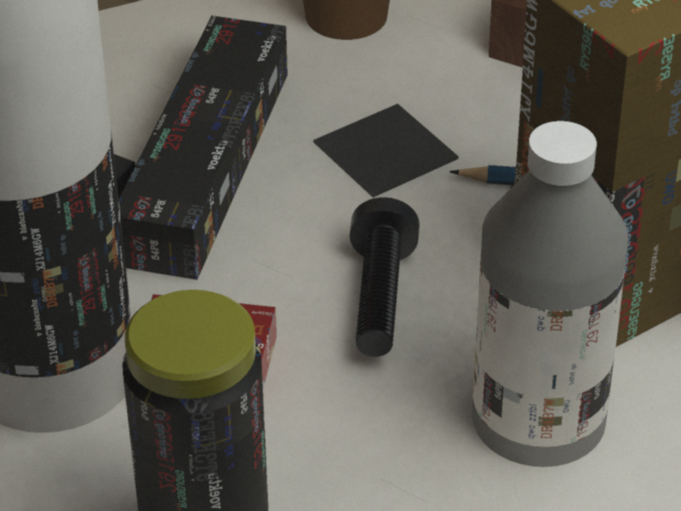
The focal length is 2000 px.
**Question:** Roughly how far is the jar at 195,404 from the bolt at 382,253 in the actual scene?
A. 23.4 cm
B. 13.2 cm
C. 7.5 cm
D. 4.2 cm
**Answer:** A

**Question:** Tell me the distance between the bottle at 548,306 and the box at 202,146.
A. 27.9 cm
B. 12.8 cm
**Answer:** A

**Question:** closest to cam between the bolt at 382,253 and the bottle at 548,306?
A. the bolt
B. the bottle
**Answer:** B

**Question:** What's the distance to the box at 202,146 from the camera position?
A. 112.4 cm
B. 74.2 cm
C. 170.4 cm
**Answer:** A

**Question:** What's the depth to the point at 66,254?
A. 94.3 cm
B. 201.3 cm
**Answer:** A

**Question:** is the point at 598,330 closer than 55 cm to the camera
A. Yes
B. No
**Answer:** B

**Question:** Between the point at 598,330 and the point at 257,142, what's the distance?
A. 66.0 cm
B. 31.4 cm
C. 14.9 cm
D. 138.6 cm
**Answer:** B

